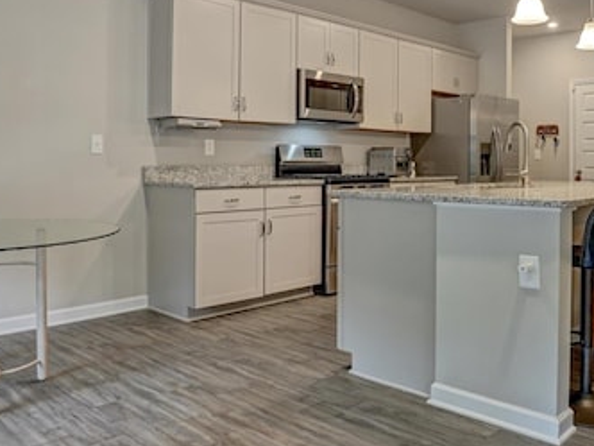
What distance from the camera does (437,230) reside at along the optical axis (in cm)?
254

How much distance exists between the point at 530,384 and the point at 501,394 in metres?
0.14

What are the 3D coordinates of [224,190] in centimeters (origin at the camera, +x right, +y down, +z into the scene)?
(-47, -22, 412)

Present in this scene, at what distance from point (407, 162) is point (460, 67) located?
1.30m

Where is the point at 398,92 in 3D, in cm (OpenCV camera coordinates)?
(98, -126, 569)

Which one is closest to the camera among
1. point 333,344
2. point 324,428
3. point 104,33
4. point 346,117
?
point 324,428

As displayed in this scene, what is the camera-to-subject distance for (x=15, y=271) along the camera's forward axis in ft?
12.9

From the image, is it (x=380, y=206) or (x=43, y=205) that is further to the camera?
(x=43, y=205)

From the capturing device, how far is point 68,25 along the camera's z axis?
3986 mm

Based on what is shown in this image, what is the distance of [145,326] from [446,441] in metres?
2.32

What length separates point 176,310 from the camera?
13.9 feet

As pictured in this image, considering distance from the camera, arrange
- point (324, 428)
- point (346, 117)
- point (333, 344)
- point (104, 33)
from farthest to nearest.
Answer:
1. point (346, 117)
2. point (104, 33)
3. point (333, 344)
4. point (324, 428)

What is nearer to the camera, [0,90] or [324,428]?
[324,428]

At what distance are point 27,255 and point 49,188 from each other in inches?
16.6

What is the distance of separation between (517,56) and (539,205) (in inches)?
245

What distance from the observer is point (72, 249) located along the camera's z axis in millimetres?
4160

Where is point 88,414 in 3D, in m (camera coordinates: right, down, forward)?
(-0.84, 0.78, 2.68)

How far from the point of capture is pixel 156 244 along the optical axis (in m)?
4.39

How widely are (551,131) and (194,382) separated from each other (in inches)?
238

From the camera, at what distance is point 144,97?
4343mm

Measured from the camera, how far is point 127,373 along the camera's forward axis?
315cm

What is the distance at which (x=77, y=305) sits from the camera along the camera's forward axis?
4.21 metres
